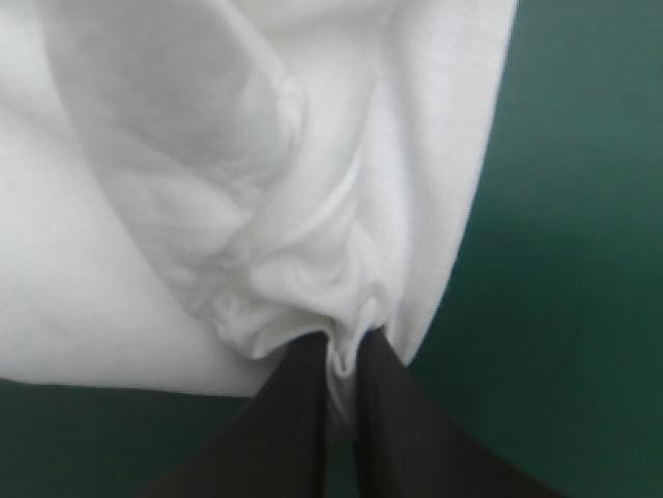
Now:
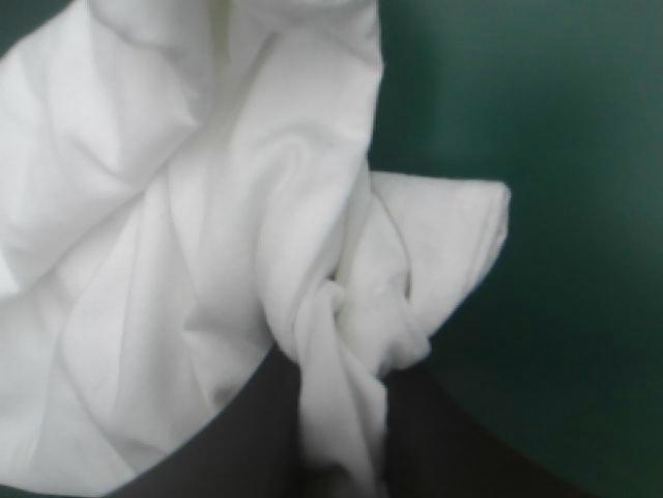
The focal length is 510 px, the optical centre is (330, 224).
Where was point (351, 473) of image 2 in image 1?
moved
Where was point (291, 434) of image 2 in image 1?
on the gripper
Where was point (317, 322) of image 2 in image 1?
moved
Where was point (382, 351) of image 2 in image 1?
moved
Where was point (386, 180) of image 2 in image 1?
moved
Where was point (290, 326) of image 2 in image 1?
moved
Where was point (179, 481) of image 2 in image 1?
on the gripper
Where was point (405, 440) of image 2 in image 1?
on the gripper
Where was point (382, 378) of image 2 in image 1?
on the gripper
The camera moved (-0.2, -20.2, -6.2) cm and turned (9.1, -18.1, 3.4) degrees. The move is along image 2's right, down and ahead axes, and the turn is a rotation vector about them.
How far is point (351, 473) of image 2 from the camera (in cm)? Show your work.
In image 1: it moved, so can't triangulate
Depth ≈ 8.9 cm
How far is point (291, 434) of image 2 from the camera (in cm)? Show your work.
In image 1: it moves with the camera, so can't triangulate
Depth ≈ 7.8 cm
